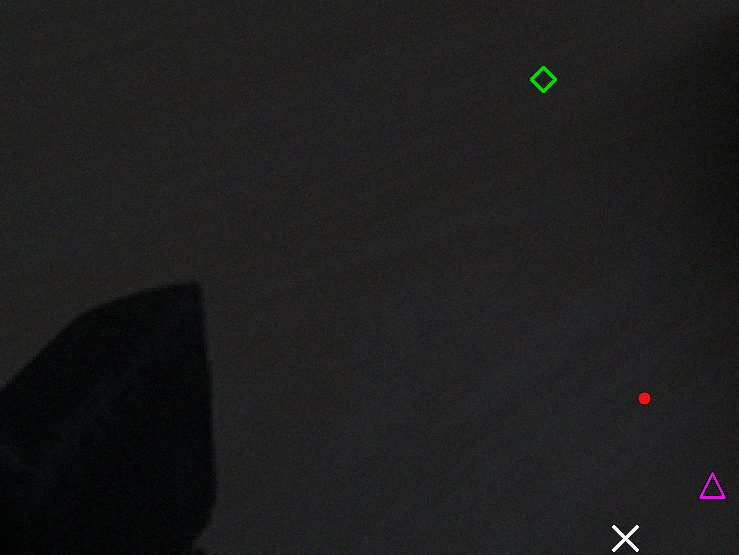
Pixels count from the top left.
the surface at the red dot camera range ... 19 cm
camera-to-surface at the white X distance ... 17 cm
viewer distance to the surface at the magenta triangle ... 18 cm
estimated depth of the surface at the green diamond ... 25 cm
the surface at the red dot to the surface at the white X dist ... 3 cm
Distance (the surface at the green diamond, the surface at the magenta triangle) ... 11 cm
